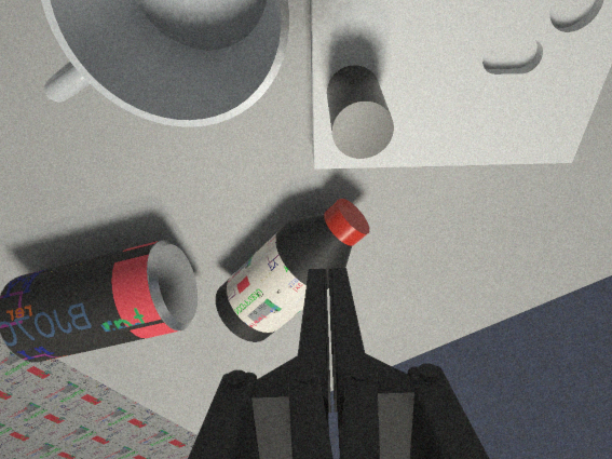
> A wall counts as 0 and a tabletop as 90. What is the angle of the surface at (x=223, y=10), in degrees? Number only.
90
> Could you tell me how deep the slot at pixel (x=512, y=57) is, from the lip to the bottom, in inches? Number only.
0.3
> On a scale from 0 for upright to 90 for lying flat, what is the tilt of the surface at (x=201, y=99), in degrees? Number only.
6
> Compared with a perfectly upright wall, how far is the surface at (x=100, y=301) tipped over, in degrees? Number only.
49
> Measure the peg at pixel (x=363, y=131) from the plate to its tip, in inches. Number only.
1.8
